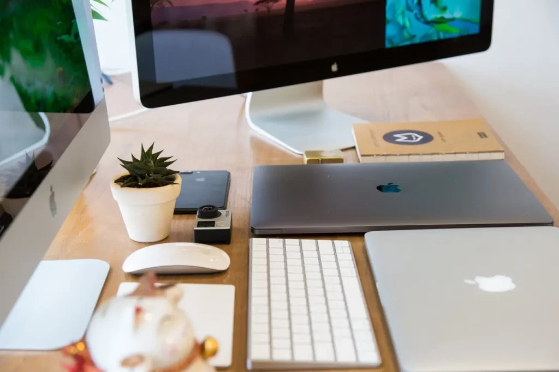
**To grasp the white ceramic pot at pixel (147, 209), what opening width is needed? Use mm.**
Around 74 millimetres across.

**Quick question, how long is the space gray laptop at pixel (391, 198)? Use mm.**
I'd put the space gray laptop at pixel (391, 198) at 347 millimetres.

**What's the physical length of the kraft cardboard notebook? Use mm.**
Roughly 205 millimetres at its longest.

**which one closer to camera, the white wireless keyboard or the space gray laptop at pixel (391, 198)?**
It looks like the white wireless keyboard is nearer.

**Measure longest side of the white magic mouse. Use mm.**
About 114 millimetres.

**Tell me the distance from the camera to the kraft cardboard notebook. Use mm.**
Roughly 1149 millimetres from the viewpoint.

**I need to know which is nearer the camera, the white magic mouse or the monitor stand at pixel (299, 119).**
The white magic mouse, it seems.

